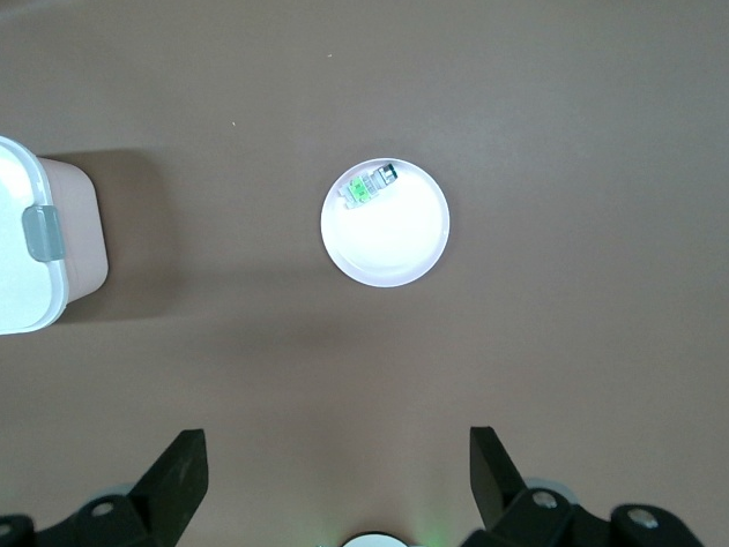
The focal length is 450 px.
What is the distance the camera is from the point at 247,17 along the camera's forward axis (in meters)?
0.620

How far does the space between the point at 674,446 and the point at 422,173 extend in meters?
0.587

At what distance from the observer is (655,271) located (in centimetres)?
65.3

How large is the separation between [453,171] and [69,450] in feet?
2.548

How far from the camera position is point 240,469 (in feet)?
2.432

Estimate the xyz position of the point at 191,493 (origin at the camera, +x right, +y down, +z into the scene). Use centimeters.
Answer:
(-5.3, 6.8, 13.7)

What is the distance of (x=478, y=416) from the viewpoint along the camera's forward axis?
70.5 centimetres

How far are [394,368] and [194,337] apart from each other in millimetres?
318

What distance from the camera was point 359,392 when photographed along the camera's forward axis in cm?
70.8

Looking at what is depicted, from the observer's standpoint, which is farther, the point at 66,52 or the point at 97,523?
the point at 66,52

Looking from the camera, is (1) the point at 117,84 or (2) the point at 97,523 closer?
(2) the point at 97,523

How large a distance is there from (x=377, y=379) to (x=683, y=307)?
1.555ft

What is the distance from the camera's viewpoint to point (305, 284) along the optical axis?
68.2 centimetres

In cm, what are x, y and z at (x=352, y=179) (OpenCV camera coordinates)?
(-1.6, -13.1, 62.2)

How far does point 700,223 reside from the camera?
63.8 centimetres

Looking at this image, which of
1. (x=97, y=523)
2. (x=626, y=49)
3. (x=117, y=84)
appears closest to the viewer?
(x=97, y=523)

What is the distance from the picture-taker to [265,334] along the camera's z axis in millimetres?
698
